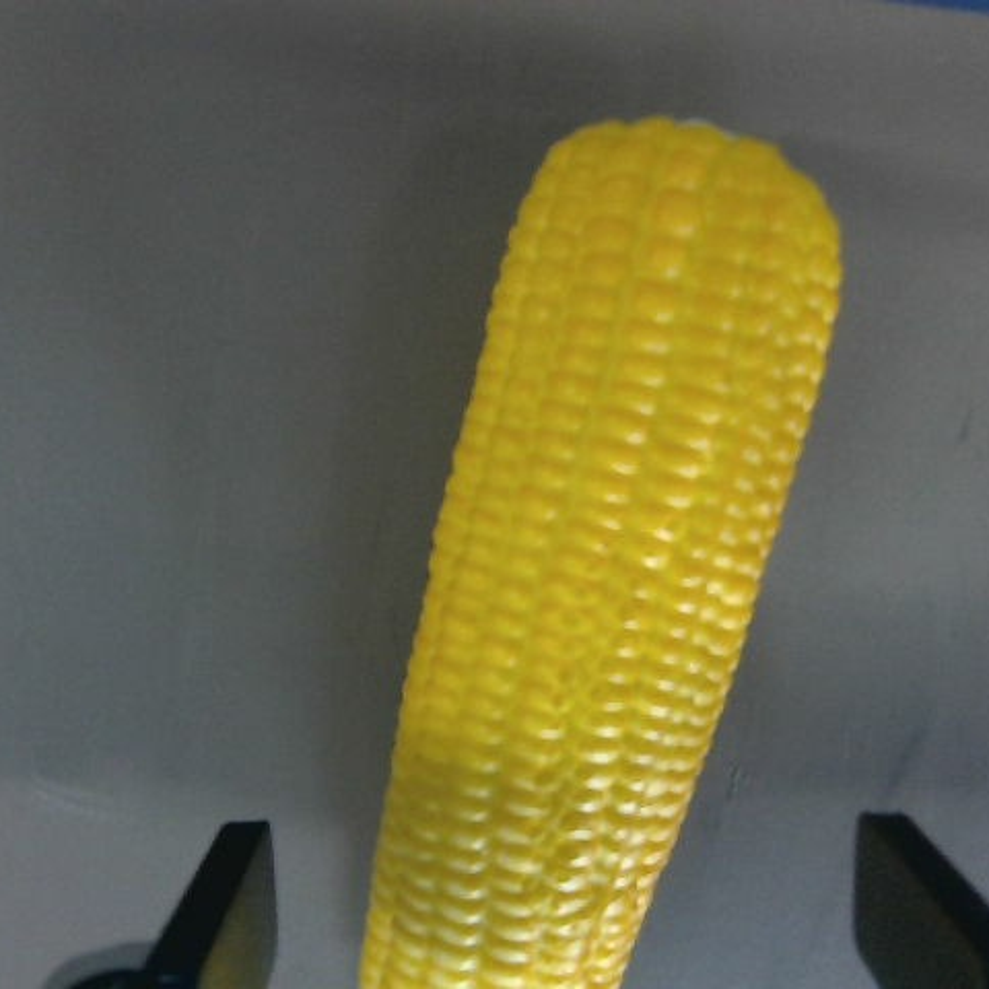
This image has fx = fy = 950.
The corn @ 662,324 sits 9 cm from the gripper's fingertips.
